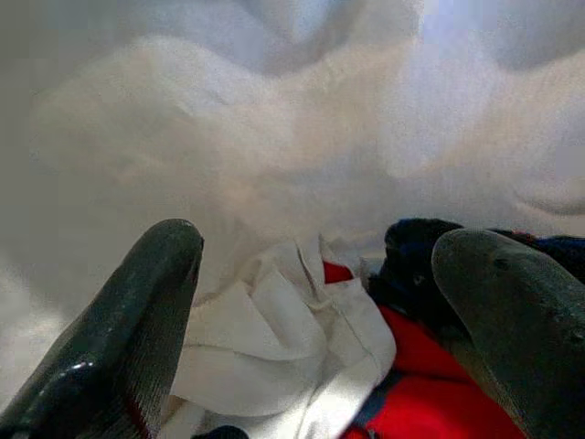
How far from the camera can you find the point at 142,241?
8.3 centimetres

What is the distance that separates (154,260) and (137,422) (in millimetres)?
29

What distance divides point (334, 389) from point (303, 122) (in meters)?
0.153

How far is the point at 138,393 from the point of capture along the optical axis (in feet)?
0.205

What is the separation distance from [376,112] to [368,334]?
126 millimetres

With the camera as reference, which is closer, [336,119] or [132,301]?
[132,301]

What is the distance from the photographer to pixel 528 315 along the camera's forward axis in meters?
0.070

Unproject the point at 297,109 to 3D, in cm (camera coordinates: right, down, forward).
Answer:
(0.3, -6.5, 22.9)

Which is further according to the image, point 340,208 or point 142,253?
point 340,208

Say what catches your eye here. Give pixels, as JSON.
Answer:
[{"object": "white cloth", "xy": [273, 338]}, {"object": "red garment", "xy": [430, 383]}]

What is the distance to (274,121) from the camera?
0.766 feet

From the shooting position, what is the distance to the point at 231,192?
25.7 centimetres

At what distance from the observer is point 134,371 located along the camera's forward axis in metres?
0.061

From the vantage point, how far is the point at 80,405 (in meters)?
0.053

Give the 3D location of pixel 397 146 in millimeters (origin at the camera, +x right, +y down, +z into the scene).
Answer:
(65, -42, 229)

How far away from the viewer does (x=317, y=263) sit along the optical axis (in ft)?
0.720

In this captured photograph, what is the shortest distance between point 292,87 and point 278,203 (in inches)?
3.16
